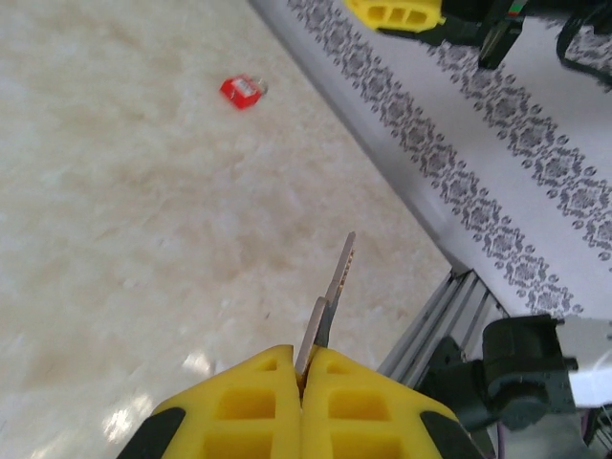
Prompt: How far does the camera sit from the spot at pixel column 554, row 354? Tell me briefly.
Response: The camera sees the spot at pixel column 554, row 354 at a depth of 32.0 cm.

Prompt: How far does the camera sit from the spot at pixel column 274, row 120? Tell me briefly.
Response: The camera sees the spot at pixel column 274, row 120 at a depth of 54.8 cm.

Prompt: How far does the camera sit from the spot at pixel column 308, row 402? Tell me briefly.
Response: The camera sees the spot at pixel column 308, row 402 at a depth of 6.7 cm.

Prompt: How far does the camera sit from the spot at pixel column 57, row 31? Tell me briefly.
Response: The camera sees the spot at pixel column 57, row 31 at a depth of 38.5 cm.

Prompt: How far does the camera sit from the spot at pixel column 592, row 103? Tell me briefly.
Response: The camera sees the spot at pixel column 592, row 103 at a depth of 51.8 cm.

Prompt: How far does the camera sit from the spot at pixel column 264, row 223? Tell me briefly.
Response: The camera sees the spot at pixel column 264, row 223 at a depth of 41.8 cm.

